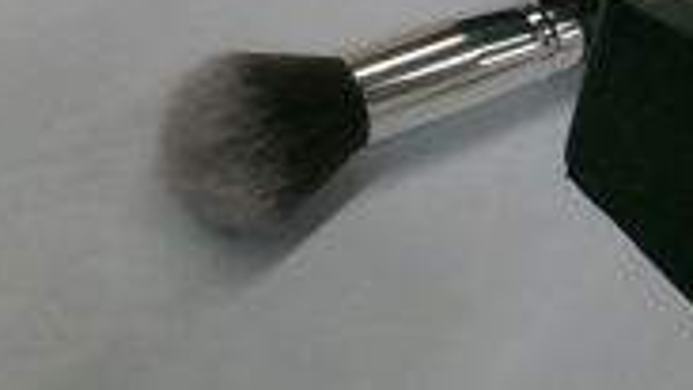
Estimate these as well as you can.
How far is pixel (373, 266) from where the picture was taken in centimetres? A rough figure will do. Don't use digits.
Answer: sixteen centimetres
How far off is pixel (187, 350) from whoever took this picture in centimetres? A rough figure will do. Don't use digits.
Answer: fifteen centimetres
Camera distance of pixel (494, 327) in centimetres? A rough figure will do. Don't use digits.
Answer: sixteen centimetres
How distant is pixel (558, 278) from pixel (39, 191) in centimetres? A rough figure will do. Don't use digits.
Answer: ten centimetres
40 centimetres — is pixel (558, 278) closer than that to the camera?
Answer: yes
how far is pixel (494, 327) from pixel (532, 195) in real life
Use centimetres. A rough figure will do. Don't use digits.
Answer: three centimetres
Could you estimate how far pixel (278, 164) is from the camera in centimetres? A rough figure will do. Don't use digits.
Answer: fifteen centimetres
